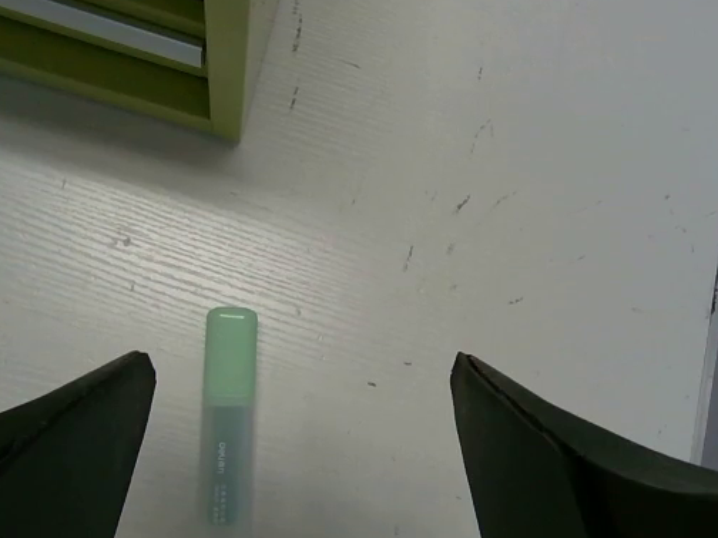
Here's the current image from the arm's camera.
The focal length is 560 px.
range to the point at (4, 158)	10.3in
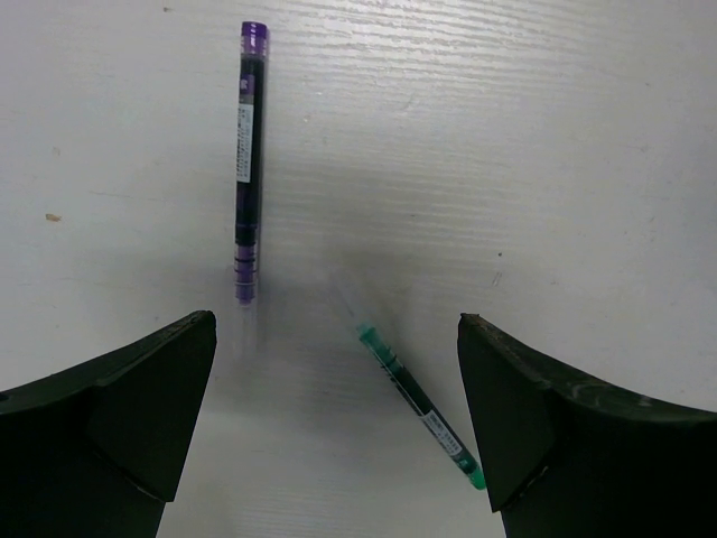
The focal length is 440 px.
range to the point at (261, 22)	6.4in
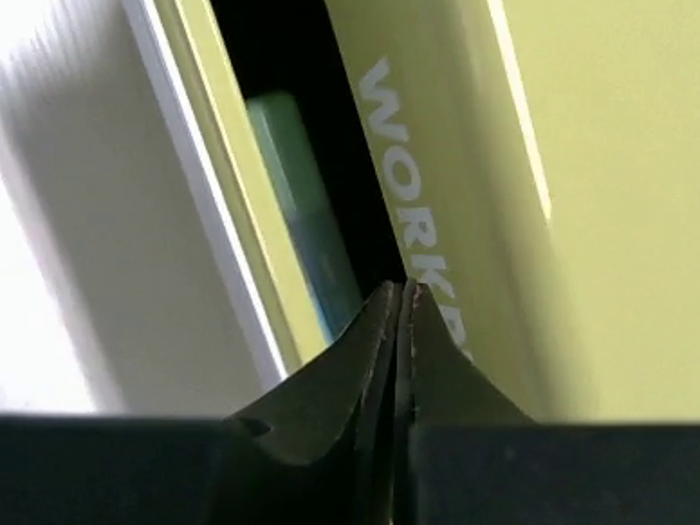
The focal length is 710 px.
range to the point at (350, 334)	4.5in
